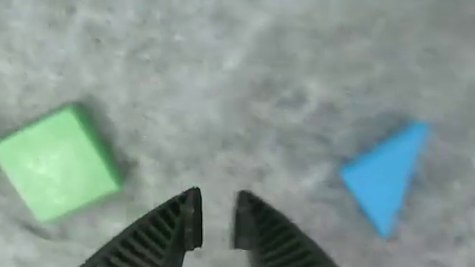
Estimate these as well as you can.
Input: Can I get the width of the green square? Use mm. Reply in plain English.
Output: Around 38 millimetres across.
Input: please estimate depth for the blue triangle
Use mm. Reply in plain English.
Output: The depth is 147 millimetres.
